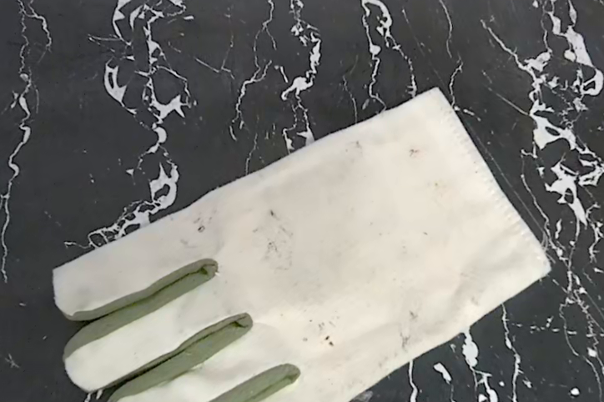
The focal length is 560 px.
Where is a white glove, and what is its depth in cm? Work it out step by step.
Pixel: (337, 263)
Edges: (122, 382), (501, 192)
Apparent span = sqrt((501 - 122)^2 + (382 - 192)^2) = 424 px
Real span: about 23.6 cm
Distance = focal length * real span / apparent span = 560 * 23.6 / 424 = 31.2 cm
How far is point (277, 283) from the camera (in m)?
0.307
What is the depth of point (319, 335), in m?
0.301
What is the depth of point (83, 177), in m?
0.328
